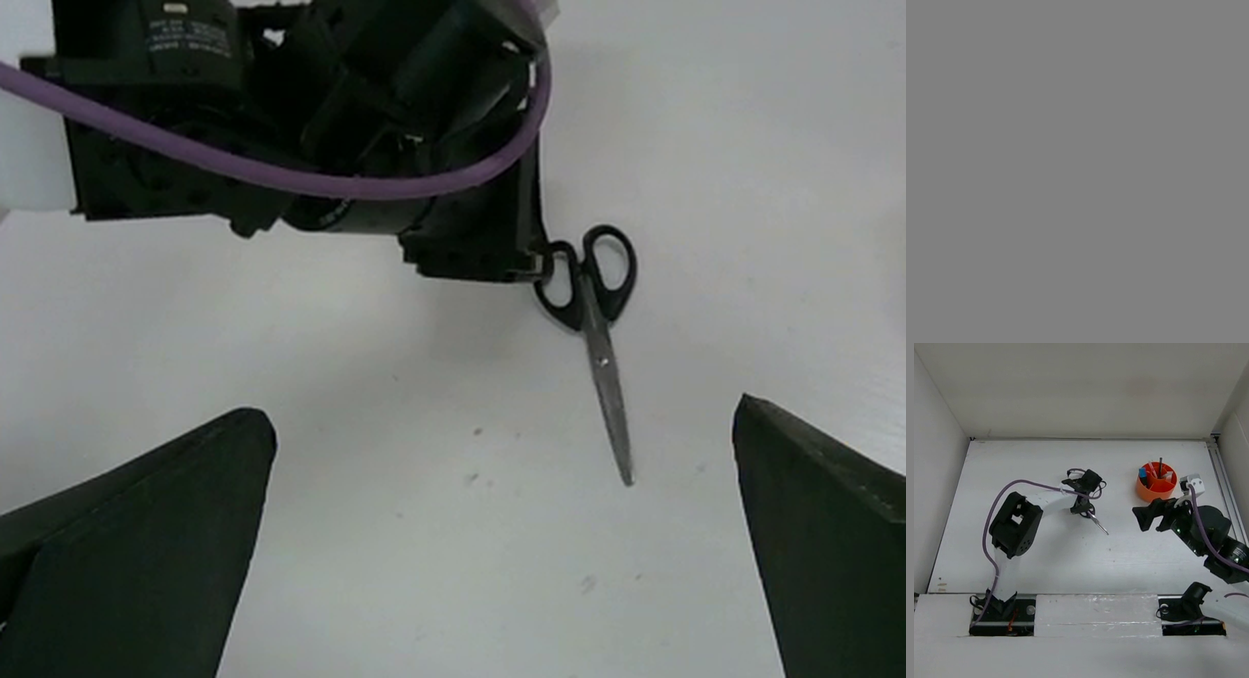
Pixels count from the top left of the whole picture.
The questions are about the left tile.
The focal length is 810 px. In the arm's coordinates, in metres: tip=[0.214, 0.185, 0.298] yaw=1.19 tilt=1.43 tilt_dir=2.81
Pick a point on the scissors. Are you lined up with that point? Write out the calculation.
Scissors: pixel (606, 355)
Going straight down, the gripper lands at: (712, 649)
Offset right in the image ≈ -0.038 m
Offset up in the image ≈ 0.157 m
Image right, in the arm's axes = (cos(yaw), sin(yaw)) = (cos(1.19), sin(1.19)) = (0.372, 0.928)
Image up, in the arm's axes = (-sin(yaw), cos(yaw)) = (-0.928, 0.372)
Move = offset right · image right + offset up · image up = -0.038 · (0.372, 0.928) + 0.157 · (-0.928, 0.372) = (-0.160, 0.023) m
Goal = tip + move = (0.214, 0.185) + (-0.160, 0.023) = (0.054, 0.208) m
Distance to move = √((-0.160)² + 0.023²) = 0.162 m
Lined up (within 0.02 m)? 0.162 ≥ 0.02, so no
